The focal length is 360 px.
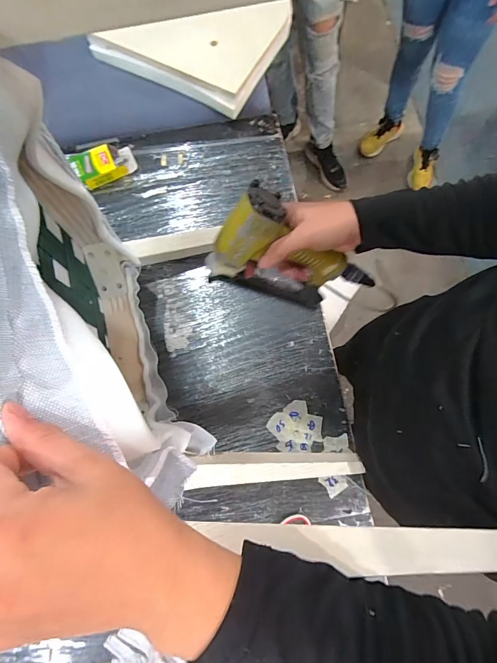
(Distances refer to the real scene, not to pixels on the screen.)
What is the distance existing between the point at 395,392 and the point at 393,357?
4.7 centimetres

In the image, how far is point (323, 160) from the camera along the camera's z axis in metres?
1.739

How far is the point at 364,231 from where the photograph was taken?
427mm

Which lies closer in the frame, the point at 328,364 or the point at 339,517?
the point at 339,517

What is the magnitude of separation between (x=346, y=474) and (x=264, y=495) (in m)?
0.157

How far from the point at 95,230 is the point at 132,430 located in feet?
1.550

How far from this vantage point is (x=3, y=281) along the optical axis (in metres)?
0.247

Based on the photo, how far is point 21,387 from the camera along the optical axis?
24.1 cm

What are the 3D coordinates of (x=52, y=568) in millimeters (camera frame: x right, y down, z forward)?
(-90, 109, 163)

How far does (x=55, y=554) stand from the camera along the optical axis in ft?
0.543

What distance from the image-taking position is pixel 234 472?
23.92 inches

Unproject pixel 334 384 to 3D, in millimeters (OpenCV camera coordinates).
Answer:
(174, 106, 718)

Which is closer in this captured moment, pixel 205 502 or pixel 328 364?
pixel 205 502

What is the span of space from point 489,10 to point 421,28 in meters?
0.238

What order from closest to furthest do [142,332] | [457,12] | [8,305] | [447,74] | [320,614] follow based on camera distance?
[320,614] → [8,305] → [142,332] → [457,12] → [447,74]

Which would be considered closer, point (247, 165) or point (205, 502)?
point (205, 502)

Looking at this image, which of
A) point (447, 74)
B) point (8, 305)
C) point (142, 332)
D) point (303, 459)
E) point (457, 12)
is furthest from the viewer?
point (447, 74)

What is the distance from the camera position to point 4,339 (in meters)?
0.237

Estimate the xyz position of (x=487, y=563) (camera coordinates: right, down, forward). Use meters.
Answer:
(0.174, 0.169, 0.258)

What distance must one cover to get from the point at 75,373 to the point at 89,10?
0.929 ft

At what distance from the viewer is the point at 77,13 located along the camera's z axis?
285 mm

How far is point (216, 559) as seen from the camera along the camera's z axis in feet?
0.668

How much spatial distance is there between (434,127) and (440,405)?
5.543 feet
